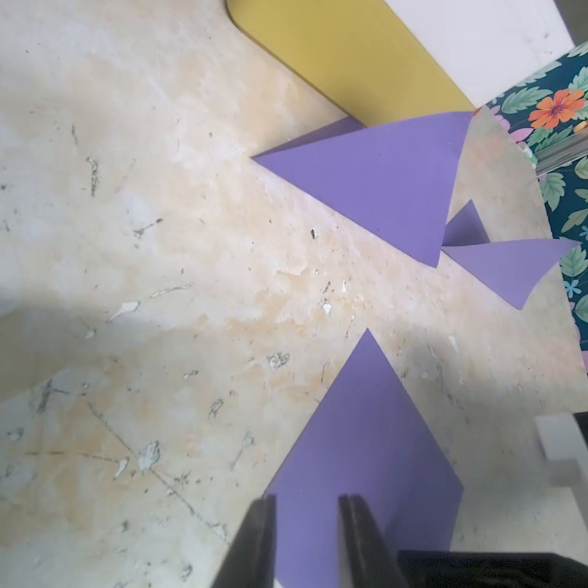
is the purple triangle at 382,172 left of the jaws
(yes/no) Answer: no
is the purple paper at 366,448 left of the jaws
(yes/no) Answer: no
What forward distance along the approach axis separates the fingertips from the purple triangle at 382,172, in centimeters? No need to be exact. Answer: roughly 21 centimeters
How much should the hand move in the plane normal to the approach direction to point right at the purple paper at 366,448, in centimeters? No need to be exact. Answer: right: 3 centimeters / down: 10 centimeters
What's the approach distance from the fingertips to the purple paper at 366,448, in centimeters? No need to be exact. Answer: roughly 11 centimeters
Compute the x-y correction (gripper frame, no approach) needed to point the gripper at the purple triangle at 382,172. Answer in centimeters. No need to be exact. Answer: right: 4 centimeters / up: 3 centimeters
